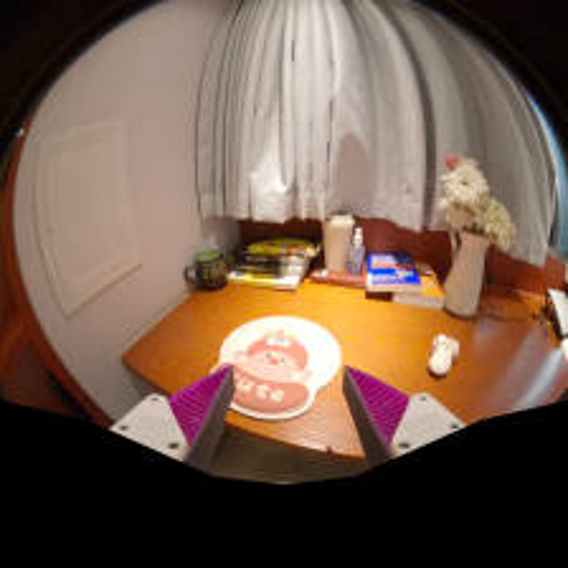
The estimated depth of the spot at pixel column 391, row 168 from the camera is 52.4 centimetres.
The depth at the spot at pixel column 409, row 224 is 47.2 centimetres.
The spot at pixel column 323, row 384 appears at a camera distance of 33.4 centimetres.
From the camera's viewpoint, the closer of the spot at pixel column 112, row 363 and the spot at pixel column 242, row 221 is the spot at pixel column 112, row 363.
Looking through the camera, the spot at pixel column 290, row 270 is about 61.4 centimetres away.
The camera sees the spot at pixel column 290, row 120 at a depth of 41.5 centimetres.
Going straight from the spot at pixel column 323, row 384 to the spot at pixel column 242, row 221 covers 65.7 centimetres.
